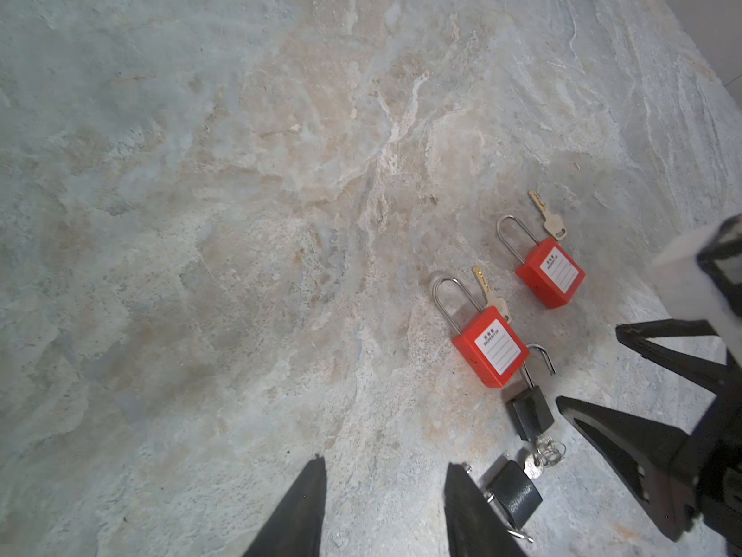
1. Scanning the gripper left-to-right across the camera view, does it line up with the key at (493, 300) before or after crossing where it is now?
After.
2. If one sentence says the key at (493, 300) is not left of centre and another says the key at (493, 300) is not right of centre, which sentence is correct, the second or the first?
The first.
